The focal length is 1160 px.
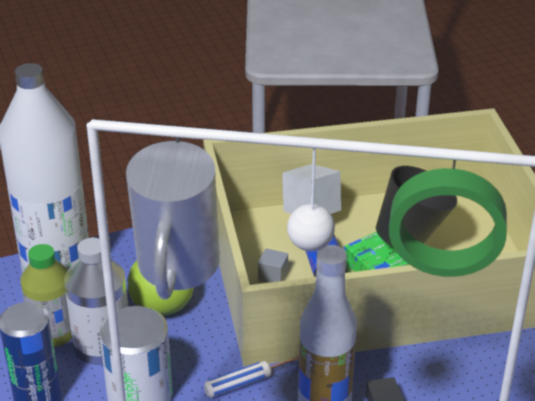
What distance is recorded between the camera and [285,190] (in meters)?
1.540

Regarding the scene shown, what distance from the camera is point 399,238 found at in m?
0.935

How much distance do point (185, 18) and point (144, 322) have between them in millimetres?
2588

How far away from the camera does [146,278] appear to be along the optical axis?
0.962m

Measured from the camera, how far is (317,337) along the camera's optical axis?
1.213 meters

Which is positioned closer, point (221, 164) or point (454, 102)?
point (221, 164)

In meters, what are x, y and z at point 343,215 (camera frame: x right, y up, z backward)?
(0.103, -0.020, -1.592)

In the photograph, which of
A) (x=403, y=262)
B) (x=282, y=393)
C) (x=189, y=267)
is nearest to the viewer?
(x=189, y=267)

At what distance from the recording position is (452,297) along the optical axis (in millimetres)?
1366

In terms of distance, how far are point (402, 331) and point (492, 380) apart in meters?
0.119

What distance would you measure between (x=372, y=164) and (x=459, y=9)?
2336mm

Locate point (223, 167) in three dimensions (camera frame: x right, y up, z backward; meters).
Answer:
(-0.058, 0.044, -1.551)

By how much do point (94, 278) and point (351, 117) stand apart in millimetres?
2077

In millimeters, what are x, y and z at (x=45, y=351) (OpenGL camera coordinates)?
(-239, -163, -1256)

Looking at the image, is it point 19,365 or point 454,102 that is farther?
point 454,102

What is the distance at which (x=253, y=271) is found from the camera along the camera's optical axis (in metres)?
1.501

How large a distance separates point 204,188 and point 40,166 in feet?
1.591

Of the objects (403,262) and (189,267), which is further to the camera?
(403,262)

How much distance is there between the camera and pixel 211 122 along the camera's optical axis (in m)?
3.289

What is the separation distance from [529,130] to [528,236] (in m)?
1.833

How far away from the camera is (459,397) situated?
4.380 ft

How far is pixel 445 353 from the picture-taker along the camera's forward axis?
4.559 ft

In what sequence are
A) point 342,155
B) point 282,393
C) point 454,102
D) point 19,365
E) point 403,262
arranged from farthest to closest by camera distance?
point 454,102 → point 342,155 → point 403,262 → point 282,393 → point 19,365
